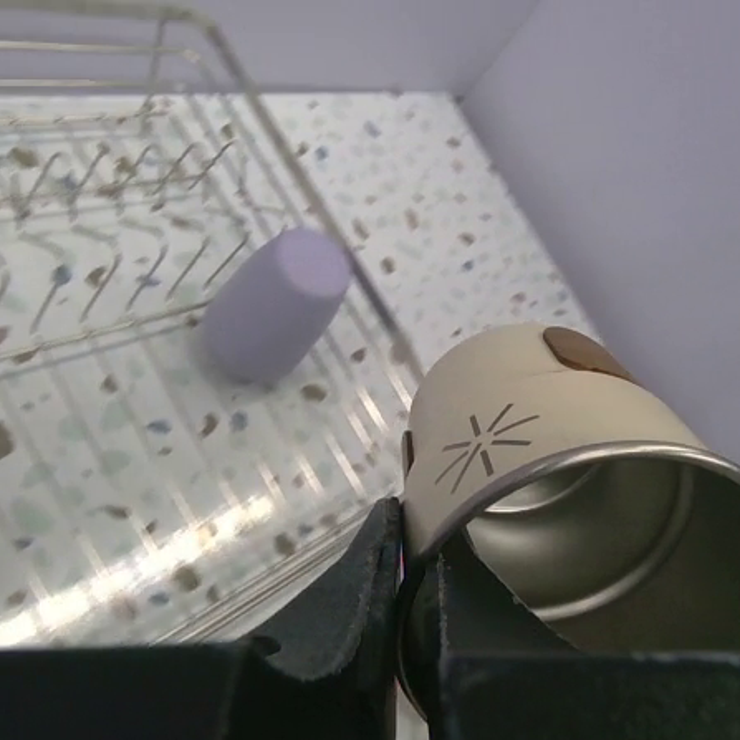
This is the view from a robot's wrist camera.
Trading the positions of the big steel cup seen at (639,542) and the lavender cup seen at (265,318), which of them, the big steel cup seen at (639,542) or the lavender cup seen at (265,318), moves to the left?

the big steel cup

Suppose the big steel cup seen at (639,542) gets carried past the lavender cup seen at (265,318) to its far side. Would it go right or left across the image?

left

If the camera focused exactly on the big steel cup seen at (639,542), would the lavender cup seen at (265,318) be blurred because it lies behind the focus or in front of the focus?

behind the focus

